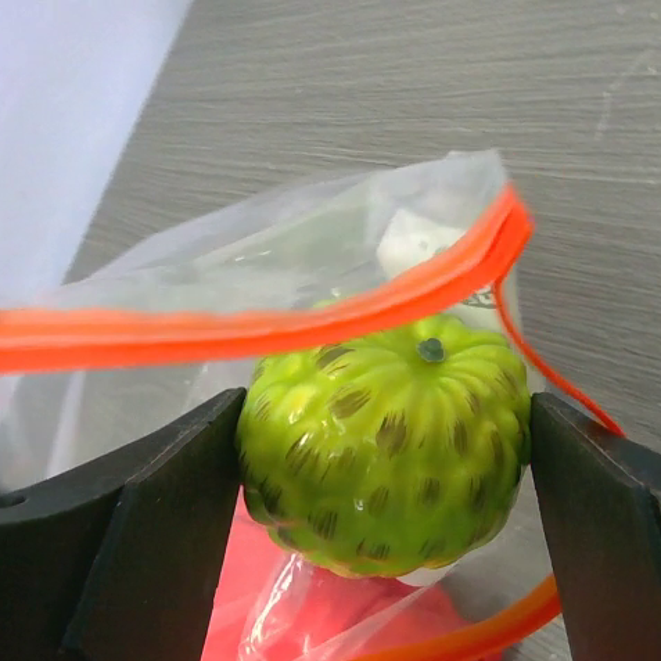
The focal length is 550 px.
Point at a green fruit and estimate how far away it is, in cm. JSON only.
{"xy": [381, 442], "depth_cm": 11.0}
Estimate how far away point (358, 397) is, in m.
0.114
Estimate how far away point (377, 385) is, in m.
0.116
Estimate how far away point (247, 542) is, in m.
0.278
